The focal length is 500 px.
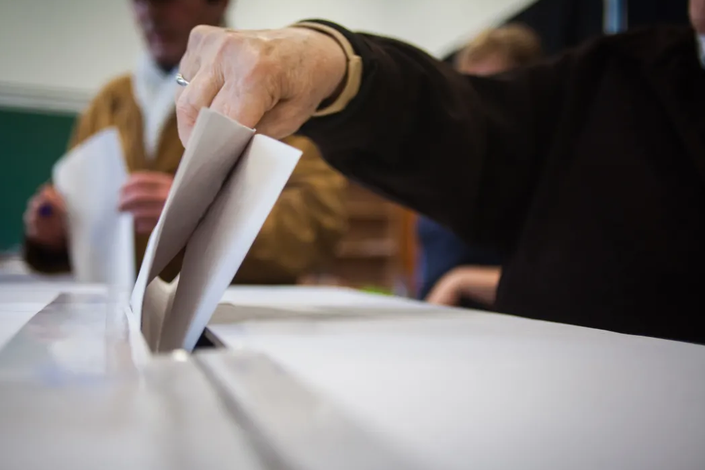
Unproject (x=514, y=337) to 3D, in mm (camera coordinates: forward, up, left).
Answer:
(304, -61, -96)

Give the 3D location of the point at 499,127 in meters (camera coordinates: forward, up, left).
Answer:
(0.63, 0.13, -0.18)

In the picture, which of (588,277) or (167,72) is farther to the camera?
(167,72)

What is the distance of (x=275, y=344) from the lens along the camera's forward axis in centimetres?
26

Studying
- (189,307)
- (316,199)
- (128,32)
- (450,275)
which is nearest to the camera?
(189,307)

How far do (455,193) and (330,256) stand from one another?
497 millimetres

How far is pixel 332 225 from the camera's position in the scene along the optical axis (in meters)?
1.00

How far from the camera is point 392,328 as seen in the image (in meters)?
0.33

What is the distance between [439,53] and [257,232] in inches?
122

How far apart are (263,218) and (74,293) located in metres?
0.37

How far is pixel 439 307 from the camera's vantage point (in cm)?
49

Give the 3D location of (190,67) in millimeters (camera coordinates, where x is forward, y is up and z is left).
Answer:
(376, 127, 122)

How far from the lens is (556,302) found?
564mm

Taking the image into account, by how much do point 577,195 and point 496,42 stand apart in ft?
2.75

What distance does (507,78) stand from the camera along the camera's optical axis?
26.1 inches

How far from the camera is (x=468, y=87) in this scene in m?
0.60

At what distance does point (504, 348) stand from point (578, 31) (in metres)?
2.28

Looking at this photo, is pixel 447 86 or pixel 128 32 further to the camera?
pixel 128 32

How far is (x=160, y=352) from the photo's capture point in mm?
275

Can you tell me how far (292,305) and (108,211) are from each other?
0.48m

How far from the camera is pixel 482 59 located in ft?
4.35

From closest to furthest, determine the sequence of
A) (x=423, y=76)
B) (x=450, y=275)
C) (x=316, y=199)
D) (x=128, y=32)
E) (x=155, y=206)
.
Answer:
(x=423, y=76)
(x=155, y=206)
(x=316, y=199)
(x=450, y=275)
(x=128, y=32)
